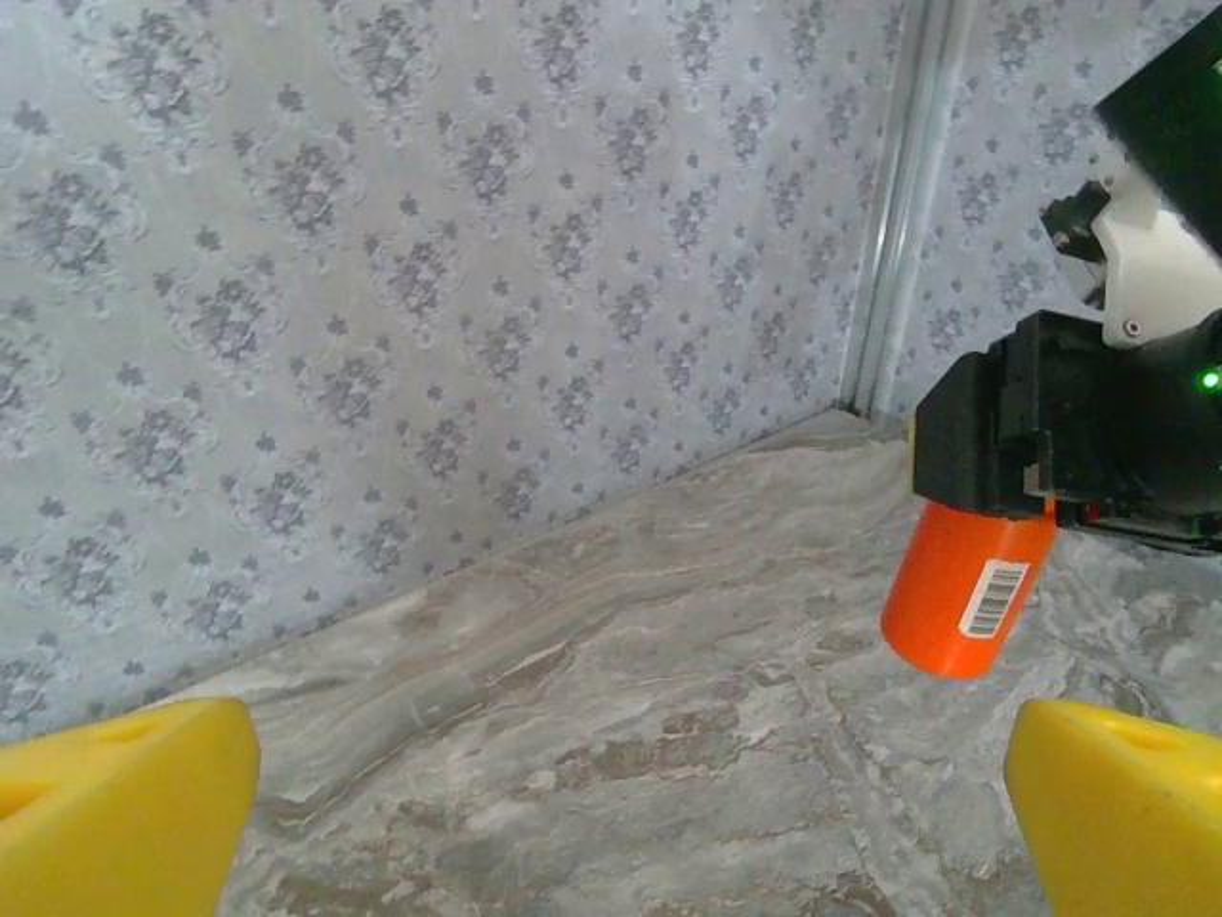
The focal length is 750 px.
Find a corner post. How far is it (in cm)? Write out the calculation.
Location: (894, 211)
Opposite edges: (875, 200), (930, 210)
Span in the image = √((930 - 875)² + (210 - 200)²) = 56 px
Real span ≈ 5.3 cm
Depth = focal length × real span / span in the image = 750 × 5.3 / 56 = 71.0 cm
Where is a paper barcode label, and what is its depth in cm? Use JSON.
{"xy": [995, 597], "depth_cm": 31.1}
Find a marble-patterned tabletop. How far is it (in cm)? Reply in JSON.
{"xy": [631, 746], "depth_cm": 45.5}
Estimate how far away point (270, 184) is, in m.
0.413
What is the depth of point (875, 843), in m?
0.403
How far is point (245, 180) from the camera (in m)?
0.405
